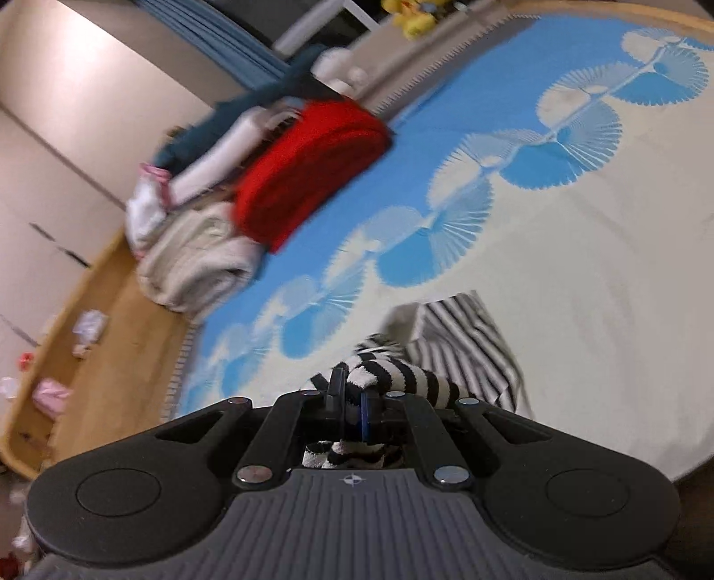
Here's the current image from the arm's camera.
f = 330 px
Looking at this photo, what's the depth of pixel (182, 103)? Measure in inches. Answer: Maybe 48.1 inches.
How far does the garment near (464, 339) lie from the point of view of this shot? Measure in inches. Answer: I'd say 15.3 inches.
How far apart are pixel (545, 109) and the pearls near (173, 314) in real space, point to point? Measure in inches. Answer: The camera can't see the pearls from here.
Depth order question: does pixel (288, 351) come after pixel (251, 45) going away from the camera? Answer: no
